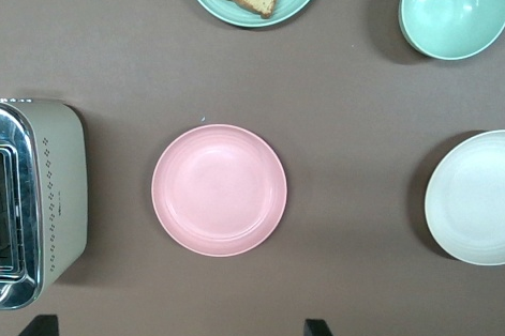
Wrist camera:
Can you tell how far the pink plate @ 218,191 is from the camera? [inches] That's 24.8 in.
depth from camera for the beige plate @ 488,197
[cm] 59.1 cm or so.
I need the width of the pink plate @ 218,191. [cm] Around 20.1 cm, I'd say.
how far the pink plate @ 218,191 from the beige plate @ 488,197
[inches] Just about 15.3 in.
